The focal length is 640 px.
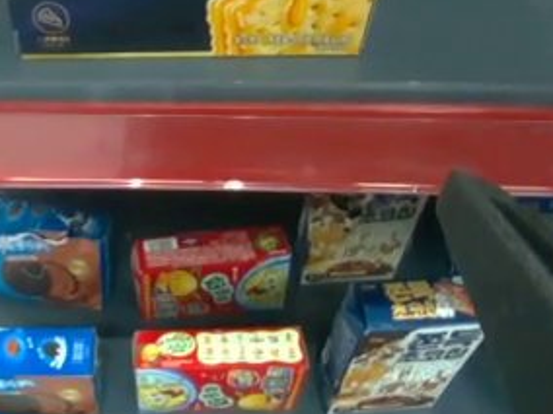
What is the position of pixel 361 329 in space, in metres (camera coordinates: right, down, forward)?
(0.060, 0.091, 0.490)

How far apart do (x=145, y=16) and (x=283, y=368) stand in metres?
0.34

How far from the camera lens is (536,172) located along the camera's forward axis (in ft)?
1.01

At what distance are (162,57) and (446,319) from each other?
0.32 m

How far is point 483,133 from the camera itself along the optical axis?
295 mm

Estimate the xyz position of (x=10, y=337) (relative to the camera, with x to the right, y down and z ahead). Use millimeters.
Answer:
(-214, 106, 484)

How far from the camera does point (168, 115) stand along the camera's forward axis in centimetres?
26.6

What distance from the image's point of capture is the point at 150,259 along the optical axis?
56.1 cm

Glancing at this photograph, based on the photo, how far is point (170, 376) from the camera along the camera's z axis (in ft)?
1.65

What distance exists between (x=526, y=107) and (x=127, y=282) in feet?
1.37

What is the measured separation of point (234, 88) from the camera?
0.27m

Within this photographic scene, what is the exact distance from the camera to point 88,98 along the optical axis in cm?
26.1

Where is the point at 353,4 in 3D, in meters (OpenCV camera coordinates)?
(0.030, -0.083, 0.276)

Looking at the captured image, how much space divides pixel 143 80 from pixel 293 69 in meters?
0.07

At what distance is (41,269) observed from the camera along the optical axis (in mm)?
567

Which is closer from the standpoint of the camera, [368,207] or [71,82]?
[71,82]

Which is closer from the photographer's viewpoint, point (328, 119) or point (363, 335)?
point (328, 119)

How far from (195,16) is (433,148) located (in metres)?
0.12

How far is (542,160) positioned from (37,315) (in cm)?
45.7

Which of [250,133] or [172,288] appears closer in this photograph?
[250,133]

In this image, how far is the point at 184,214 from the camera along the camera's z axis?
2.028ft
